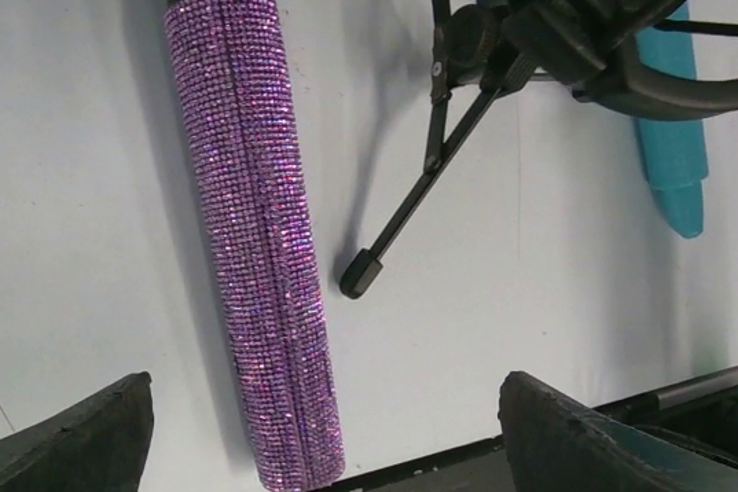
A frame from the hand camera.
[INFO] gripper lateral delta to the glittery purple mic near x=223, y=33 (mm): left: 34
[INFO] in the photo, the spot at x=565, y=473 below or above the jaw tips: below
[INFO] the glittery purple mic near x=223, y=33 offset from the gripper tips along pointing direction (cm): 12
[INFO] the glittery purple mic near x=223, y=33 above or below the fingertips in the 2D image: above
